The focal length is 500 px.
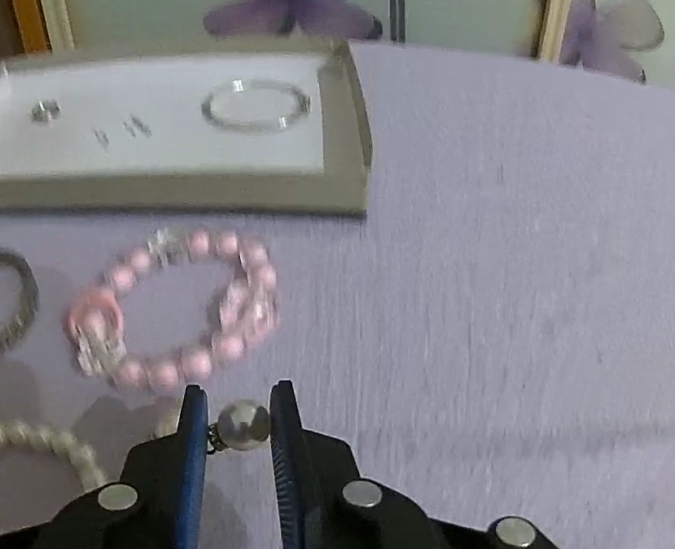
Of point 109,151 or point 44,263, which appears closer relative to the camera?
point 44,263

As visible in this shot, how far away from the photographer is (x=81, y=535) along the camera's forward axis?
58mm

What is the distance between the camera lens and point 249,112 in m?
0.32

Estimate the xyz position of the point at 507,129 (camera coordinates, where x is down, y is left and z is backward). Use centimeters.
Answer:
(-9.9, -12.3, -33.1)

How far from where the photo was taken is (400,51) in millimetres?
421

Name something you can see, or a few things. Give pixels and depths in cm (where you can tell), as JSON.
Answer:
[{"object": "pink bracelet", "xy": [176, 307]}, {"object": "pearl earring", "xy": [243, 425], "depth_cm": 12.3}]

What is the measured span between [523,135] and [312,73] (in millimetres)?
164

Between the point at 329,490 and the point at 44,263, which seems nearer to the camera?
the point at 329,490

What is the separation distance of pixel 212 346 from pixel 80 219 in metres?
0.12

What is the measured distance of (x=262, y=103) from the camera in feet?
1.07

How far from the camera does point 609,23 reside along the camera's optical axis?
747mm

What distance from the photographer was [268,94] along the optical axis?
1.102 ft

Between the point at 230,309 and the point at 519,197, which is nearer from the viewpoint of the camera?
the point at 230,309

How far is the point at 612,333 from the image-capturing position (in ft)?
0.68

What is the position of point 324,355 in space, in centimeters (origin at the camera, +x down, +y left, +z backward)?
(3.0, 0.5, -18.8)

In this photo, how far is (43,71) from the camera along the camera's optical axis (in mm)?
345

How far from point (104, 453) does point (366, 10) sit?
74.8 cm

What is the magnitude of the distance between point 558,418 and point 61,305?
20.9 cm
